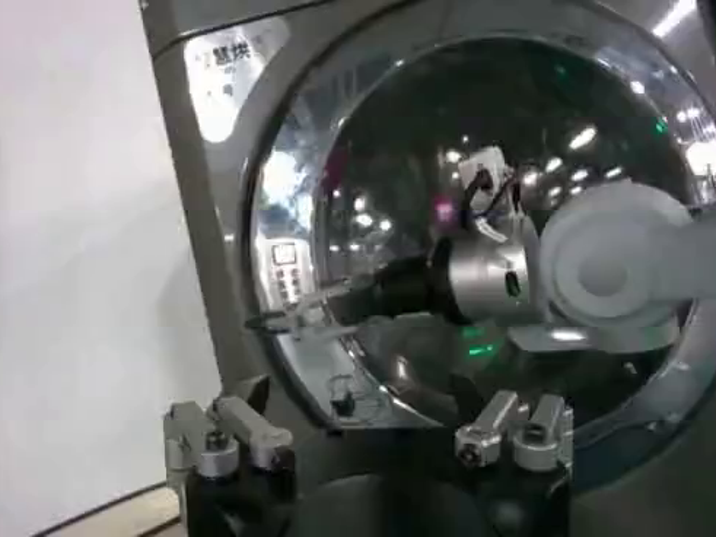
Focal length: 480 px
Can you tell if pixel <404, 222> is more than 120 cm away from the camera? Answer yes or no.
no
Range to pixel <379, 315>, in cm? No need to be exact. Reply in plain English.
The camera is 39 cm from pixel <379, 315>.
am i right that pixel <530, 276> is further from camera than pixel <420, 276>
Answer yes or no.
no
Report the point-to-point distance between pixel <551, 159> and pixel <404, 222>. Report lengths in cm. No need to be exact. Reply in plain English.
Close to 18 cm.
